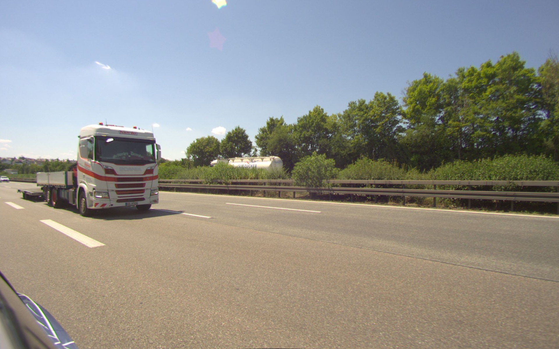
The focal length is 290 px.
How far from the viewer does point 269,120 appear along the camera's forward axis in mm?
52238

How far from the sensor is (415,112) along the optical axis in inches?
1462

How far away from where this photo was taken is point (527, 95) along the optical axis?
101ft

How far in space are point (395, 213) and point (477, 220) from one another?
2613 mm

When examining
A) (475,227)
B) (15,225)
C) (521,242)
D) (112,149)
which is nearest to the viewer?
(521,242)

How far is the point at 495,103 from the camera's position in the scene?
30.2m

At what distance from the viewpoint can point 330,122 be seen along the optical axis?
1787 inches

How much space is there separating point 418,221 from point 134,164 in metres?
12.3

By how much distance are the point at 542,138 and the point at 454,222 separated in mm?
29233

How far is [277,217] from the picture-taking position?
1026 cm

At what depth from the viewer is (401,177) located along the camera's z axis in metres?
14.5

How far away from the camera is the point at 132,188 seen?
1337 centimetres

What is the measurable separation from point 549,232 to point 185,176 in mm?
25267

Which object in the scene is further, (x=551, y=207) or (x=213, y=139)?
(x=213, y=139)

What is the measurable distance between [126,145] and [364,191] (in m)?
11.6

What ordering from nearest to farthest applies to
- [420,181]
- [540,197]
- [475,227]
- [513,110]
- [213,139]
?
1. [475,227]
2. [540,197]
3. [420,181]
4. [513,110]
5. [213,139]

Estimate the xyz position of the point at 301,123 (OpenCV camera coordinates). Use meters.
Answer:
(4.19, -7.94, 46.97)

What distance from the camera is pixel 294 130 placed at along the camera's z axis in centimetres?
4874

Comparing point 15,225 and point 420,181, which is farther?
point 420,181

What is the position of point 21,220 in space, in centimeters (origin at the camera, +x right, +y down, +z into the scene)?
(-936, 167, 1073)

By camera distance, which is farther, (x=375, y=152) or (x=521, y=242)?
(x=375, y=152)

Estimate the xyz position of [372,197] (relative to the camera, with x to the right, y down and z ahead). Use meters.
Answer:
(5.22, 1.28, 15.55)

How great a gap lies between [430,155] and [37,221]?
132 feet
